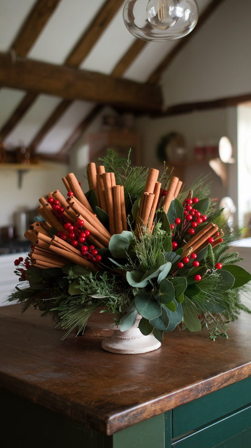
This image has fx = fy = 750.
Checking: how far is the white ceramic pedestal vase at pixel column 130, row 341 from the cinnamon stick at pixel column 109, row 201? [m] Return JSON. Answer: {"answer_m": 0.28}
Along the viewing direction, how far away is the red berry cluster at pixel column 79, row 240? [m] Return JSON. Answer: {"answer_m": 1.40}
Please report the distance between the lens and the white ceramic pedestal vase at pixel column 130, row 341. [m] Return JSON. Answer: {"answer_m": 1.46}
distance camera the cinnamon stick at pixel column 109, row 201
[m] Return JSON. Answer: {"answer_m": 1.49}
